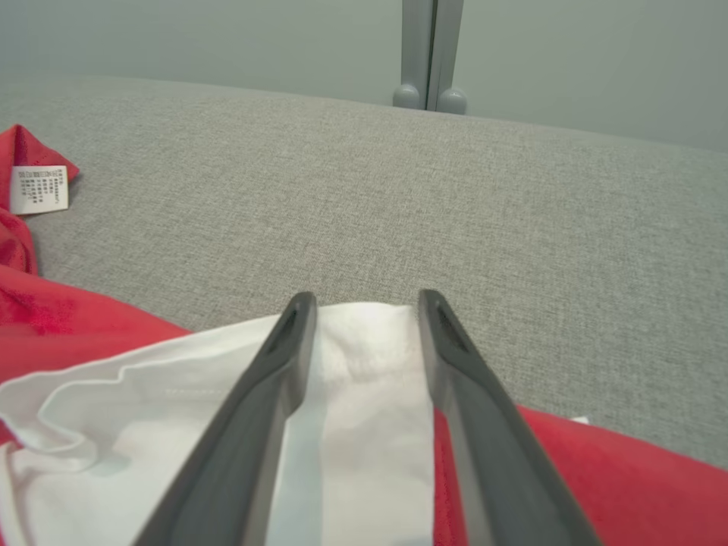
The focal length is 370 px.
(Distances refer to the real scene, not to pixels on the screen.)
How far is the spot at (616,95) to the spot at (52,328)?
58.0 cm.
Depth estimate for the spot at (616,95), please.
45.2 cm.
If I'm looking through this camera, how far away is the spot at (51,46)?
66.6 cm.
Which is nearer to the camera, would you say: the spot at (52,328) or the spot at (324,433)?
The spot at (324,433).
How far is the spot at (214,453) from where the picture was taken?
6.5 cm.
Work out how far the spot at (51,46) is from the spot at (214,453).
94.6 cm.
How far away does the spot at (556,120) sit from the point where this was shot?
50.0 cm.
